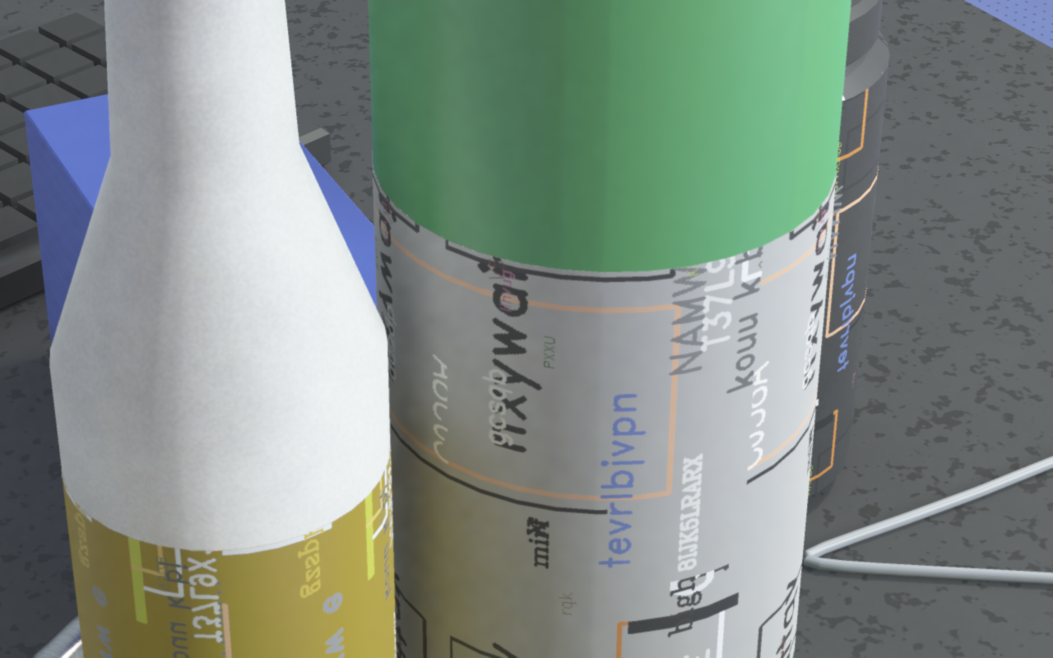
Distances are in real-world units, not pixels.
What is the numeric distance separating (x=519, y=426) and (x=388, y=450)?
24 mm

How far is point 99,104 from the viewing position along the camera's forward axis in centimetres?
64.2

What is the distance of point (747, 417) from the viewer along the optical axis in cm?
44.9

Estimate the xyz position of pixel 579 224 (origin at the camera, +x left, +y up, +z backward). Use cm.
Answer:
(-0.9, 1.8, -41.7)

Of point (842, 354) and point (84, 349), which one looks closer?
point (84, 349)

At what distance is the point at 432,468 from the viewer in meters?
0.461

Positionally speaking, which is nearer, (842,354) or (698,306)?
(698,306)

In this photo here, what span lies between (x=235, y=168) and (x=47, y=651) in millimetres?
197

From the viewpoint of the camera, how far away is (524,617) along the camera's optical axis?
466mm

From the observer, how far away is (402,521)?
0.479m

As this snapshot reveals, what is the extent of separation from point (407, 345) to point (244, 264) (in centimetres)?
5.9

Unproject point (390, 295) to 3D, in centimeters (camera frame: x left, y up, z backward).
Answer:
(2.6, 0.6, -45.5)

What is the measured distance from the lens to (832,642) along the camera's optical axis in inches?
22.73

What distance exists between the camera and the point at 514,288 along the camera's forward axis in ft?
1.400

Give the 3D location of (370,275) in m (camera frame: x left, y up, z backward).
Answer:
(0.037, 0.013, -0.569)

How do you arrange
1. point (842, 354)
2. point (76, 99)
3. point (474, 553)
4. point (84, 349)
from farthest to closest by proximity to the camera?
point (76, 99) > point (842, 354) > point (474, 553) > point (84, 349)

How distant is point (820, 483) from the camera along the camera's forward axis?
2.025ft

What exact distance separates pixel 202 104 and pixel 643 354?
94 millimetres

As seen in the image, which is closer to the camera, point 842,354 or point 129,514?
point 129,514

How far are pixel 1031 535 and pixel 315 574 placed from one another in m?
0.248

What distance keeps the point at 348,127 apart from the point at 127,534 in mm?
389

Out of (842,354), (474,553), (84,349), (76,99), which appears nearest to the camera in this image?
(84,349)

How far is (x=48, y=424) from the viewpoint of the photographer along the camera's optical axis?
0.651 m
